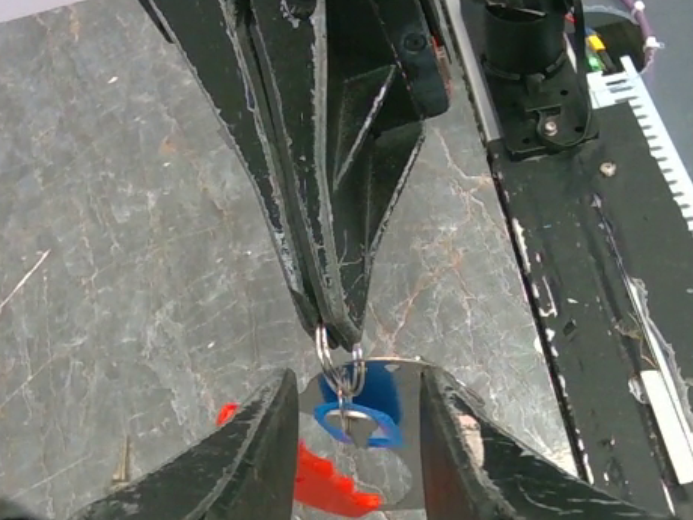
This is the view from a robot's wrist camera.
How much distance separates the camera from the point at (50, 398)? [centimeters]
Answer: 47.2
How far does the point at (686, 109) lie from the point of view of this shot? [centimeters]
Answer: 49.1
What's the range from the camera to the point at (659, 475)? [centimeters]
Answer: 35.7
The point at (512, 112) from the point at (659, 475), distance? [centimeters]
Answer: 28.7
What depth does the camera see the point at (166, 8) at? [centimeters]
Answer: 15.9
